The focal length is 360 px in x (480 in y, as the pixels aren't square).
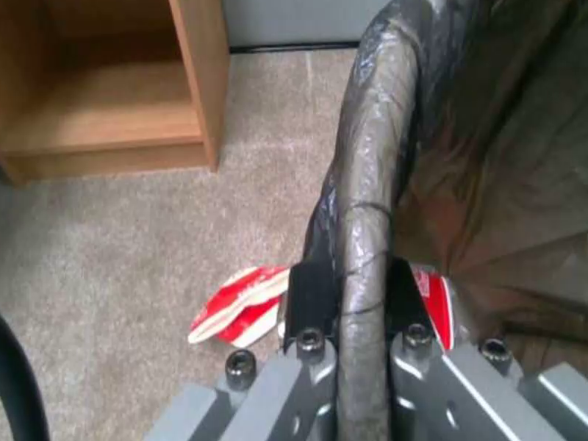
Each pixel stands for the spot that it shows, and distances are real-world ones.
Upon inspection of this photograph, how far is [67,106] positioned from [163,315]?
1.339 ft

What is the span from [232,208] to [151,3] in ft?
1.48

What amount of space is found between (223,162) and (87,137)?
248 millimetres

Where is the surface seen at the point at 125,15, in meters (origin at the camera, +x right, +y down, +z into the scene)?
(-0.391, -0.356, 0.865)

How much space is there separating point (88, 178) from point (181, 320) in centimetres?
33.0

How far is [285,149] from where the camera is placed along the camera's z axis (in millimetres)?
743

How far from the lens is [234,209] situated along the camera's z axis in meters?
0.68

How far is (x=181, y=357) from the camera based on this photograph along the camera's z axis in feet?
1.79

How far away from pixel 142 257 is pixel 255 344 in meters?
0.24

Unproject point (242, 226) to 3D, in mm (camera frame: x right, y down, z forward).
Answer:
(-92, 9, 659)

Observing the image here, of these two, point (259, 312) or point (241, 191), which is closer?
point (259, 312)

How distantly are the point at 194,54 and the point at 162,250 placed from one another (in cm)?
25.6

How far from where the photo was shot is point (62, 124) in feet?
2.35

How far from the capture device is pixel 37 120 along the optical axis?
2.386ft

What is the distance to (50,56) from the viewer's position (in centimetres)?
83.6

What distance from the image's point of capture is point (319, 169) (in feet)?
2.33

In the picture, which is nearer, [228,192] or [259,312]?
[259,312]

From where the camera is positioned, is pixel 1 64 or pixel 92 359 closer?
pixel 92 359

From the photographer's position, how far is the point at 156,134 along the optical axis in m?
0.69

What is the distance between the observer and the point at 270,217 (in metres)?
0.67

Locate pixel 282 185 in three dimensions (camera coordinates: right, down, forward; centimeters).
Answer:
(-2.1, -4.9, 70.1)
